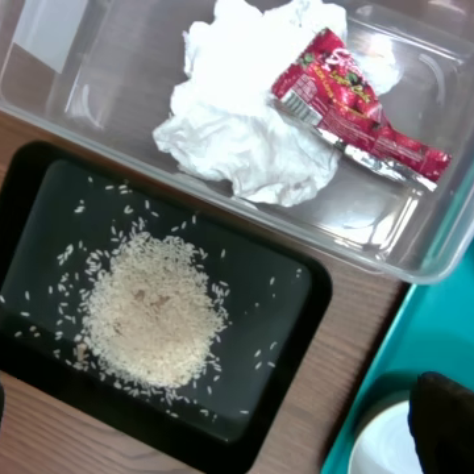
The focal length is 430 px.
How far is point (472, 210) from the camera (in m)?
0.239
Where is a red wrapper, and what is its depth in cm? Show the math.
Position in the image: (321, 90)
Opposite edges: (296, 60), (434, 186)
Span in the image = √((434 − 296)² + (186 − 60)²) = 187 px
Physical span ≈ 13.2 cm
Depth = focal length × physical span / span in the image = 430 × 13.2 / 187 = 30.4 cm
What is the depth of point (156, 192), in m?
0.363
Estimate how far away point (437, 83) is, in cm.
32.6
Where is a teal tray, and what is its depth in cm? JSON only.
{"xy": [462, 335], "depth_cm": 33.4}
